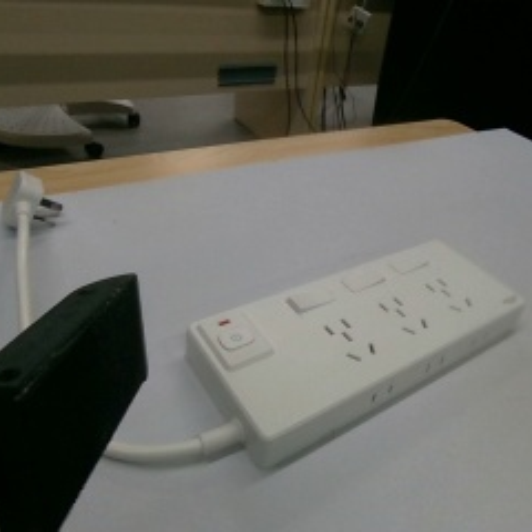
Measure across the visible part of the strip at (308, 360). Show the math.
True size ~ 9.3 cm
Opposite edges: (284, 290), (334, 435)
Size in pixels = sqrt((334 - 284)**2 + (435 - 290)**2) = 153 px
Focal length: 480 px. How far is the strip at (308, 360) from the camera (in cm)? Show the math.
Depth = focal length * true size / size in pixels = 480 * 9.3 / 153 = 29.2 cm
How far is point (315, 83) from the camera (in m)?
1.757
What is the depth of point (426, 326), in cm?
29.5
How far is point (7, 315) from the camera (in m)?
0.291
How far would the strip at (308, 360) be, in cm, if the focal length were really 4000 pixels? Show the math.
Depth = focal length * true size / size in pixels = 4000 * 9.3 / 153 = 243.1 cm
